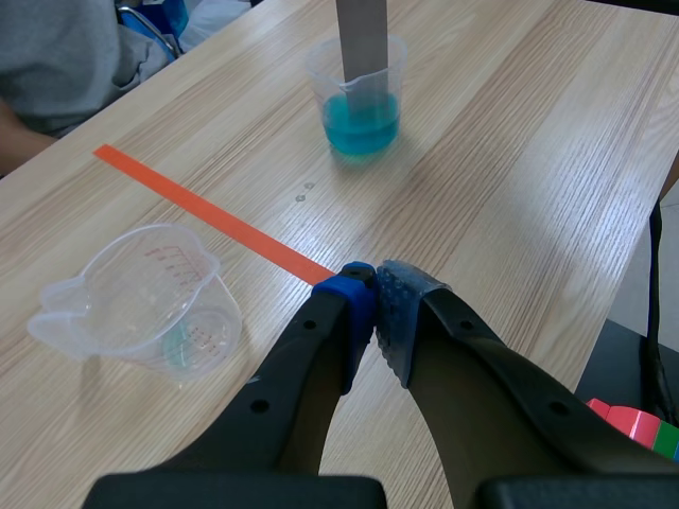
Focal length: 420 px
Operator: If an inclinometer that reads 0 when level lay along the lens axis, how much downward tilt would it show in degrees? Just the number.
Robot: 54
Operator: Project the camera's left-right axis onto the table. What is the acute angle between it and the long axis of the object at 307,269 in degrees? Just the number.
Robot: 36
